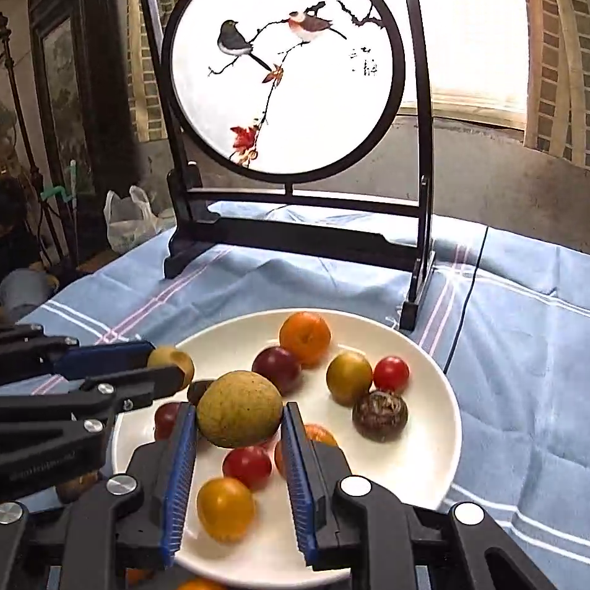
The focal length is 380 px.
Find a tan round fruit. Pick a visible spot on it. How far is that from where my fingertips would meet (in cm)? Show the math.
Where the fingertips would meet: at (242, 422), depth ≈ 12.9 cm
Tan round fruit: at (239, 408), depth ≈ 11.3 cm
Forward = object depth - fingertip depth = 11.3 - 12.9 = -1.6 cm
Right of the fingertips ≈ -0.1 cm
Down from the fingertips ≈ -0.9 cm
Straight-line distance = sqrt(forward^2 + right^2 + down^2) = sqrt((-1.6)^2 + (-0.1)^2 + (-0.9)^2) = 1.8 cm
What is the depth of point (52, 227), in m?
2.08
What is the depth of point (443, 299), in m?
0.40
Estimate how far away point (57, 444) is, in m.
0.11
